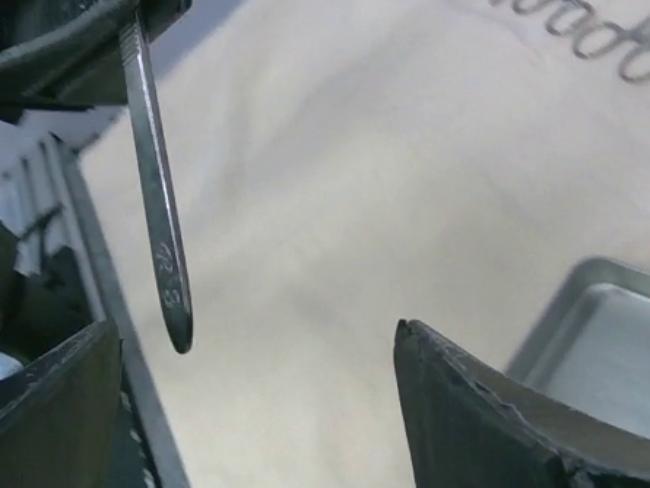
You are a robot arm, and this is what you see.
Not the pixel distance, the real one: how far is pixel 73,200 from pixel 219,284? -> 0.249 metres
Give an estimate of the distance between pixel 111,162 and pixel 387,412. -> 0.405 metres
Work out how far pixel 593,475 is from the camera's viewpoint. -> 0.063 metres
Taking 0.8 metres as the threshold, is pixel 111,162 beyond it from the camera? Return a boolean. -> false
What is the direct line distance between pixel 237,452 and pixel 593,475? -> 0.342 metres
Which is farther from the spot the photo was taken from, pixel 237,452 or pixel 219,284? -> pixel 219,284
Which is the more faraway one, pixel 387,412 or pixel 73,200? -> pixel 73,200
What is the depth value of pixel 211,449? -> 0.389 metres
